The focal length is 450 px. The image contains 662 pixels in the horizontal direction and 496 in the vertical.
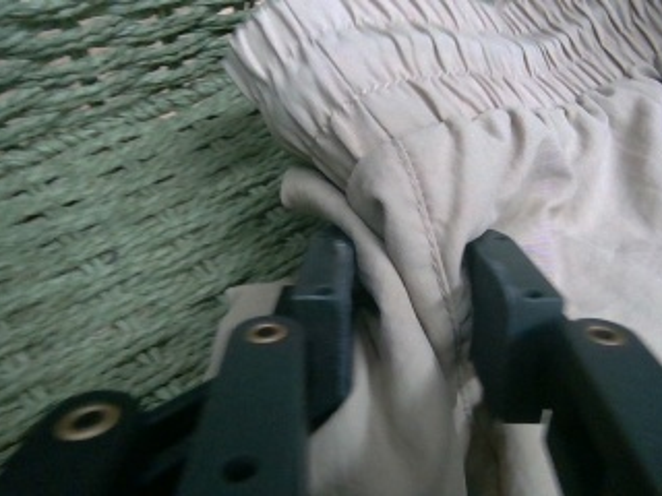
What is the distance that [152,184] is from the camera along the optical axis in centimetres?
15.1

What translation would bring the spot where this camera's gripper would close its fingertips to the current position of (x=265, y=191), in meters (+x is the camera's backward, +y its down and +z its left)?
(-0.043, -0.027, 0.041)

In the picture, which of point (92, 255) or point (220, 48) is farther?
point (220, 48)

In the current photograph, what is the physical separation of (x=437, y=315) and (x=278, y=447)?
4.7 cm

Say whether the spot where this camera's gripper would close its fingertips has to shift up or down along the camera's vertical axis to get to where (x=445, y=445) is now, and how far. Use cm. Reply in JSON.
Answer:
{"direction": "down", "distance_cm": 3.0}

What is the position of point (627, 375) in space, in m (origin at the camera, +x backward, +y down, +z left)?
(-0.059, 0.018, -0.041)

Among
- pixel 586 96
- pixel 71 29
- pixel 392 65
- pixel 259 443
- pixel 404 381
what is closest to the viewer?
pixel 259 443

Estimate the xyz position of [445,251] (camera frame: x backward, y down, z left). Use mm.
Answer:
(-89, 1, -23)

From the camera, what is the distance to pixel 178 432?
67 millimetres

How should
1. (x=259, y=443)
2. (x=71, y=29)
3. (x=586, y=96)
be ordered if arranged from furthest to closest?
1. (x=586, y=96)
2. (x=71, y=29)
3. (x=259, y=443)

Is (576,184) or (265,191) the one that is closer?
(576,184)

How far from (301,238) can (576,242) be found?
82mm

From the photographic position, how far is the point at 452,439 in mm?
84

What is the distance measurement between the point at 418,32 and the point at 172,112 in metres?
0.094

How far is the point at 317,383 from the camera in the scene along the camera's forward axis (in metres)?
0.076

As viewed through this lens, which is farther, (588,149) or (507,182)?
(588,149)

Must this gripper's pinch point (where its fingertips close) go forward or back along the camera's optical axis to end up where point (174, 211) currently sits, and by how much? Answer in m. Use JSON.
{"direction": "forward", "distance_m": 0.036}

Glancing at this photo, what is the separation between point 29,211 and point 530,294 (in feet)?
0.463

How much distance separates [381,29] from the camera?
0.111 meters

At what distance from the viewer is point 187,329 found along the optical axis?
13.1cm

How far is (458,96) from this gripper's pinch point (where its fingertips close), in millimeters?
50

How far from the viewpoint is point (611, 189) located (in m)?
0.128

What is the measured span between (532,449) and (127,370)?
0.102 meters

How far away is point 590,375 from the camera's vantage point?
6.0 centimetres

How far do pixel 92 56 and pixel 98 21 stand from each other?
0.038 feet

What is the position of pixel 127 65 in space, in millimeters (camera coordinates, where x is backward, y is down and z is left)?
(-147, -58, 64)

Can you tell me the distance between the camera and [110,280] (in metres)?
0.135
